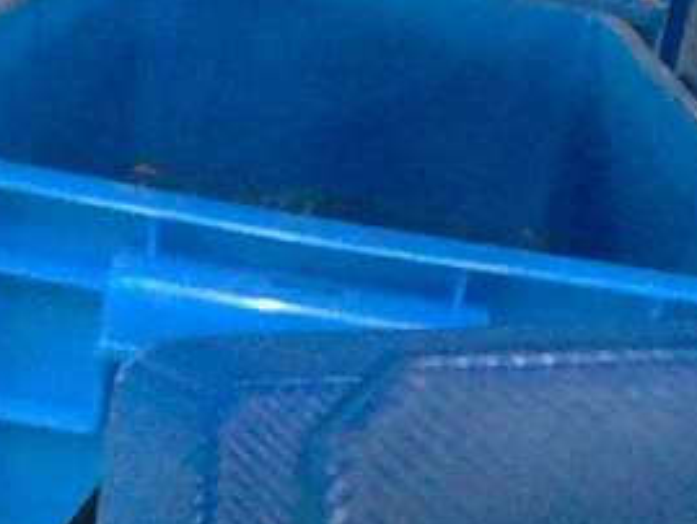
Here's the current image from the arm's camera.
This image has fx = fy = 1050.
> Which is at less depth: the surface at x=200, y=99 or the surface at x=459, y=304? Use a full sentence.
Between the surface at x=200, y=99 and the surface at x=459, y=304, the lens is nearest to the surface at x=459, y=304.
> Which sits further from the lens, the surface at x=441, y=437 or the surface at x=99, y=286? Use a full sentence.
Measured from the camera, the farther of the surface at x=99, y=286 and the surface at x=441, y=437 is the surface at x=99, y=286.
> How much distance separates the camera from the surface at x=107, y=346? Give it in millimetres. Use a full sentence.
The camera sees the surface at x=107, y=346 at a depth of 275 millimetres.
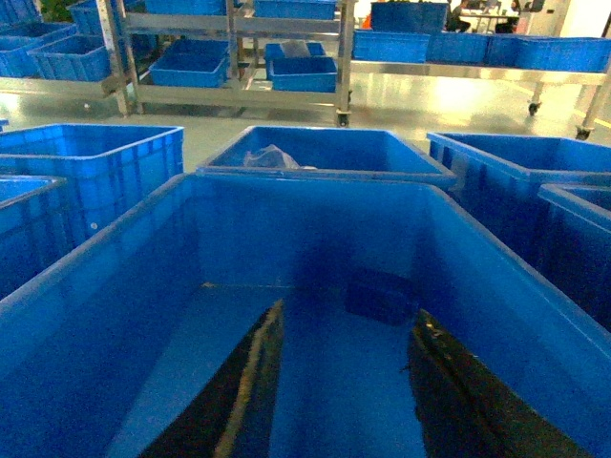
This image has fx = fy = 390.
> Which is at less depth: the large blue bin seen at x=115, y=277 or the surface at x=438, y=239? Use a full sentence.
Between the large blue bin seen at x=115, y=277 and the surface at x=438, y=239, the lens is nearest to the large blue bin seen at x=115, y=277.
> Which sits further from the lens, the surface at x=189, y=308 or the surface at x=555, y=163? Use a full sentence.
Measured from the camera, the farther of the surface at x=555, y=163 and the surface at x=189, y=308 is the surface at x=555, y=163.
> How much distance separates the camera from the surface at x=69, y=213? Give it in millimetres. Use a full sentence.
The camera sees the surface at x=69, y=213 at a depth of 577 millimetres.
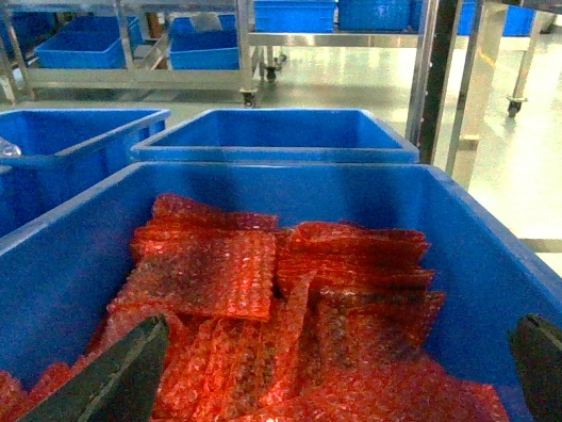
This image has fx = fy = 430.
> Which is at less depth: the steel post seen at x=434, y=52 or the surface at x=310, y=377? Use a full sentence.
Between the steel post seen at x=434, y=52 and the surface at x=310, y=377, the lens is nearest to the surface at x=310, y=377.
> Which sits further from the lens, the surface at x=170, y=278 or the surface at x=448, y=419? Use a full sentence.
Measured from the camera, the farther of the surface at x=448, y=419 and the surface at x=170, y=278 is the surface at x=170, y=278.
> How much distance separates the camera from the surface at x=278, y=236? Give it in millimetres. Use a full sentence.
The camera sees the surface at x=278, y=236 at a depth of 445 millimetres.
